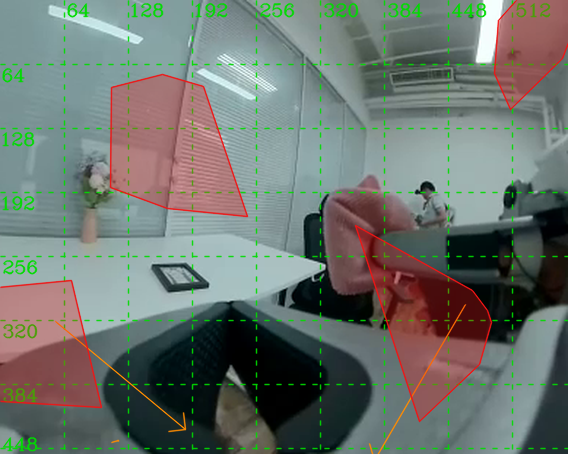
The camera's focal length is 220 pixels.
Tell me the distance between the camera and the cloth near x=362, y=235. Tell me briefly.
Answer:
Its depth is about 16.3cm.
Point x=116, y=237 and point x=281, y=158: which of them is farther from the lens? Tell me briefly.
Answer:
That would be point x=281, y=158.
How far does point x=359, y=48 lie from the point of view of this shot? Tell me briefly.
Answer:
I'd estimate 298.5cm.
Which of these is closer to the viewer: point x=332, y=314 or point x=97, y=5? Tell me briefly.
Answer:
Pretty sure it's point x=97, y=5.
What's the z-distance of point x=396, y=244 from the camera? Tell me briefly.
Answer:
15.0cm.
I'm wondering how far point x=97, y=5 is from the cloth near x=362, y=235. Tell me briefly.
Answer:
Around 120.1cm.
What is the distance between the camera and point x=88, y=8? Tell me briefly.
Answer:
It's 37.2cm away.
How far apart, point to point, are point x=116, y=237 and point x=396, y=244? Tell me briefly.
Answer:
Around 97.7cm, point to point.
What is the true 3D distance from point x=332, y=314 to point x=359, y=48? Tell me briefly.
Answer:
Just about 387.3cm.
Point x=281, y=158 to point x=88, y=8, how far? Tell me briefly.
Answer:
I get 149.0cm.
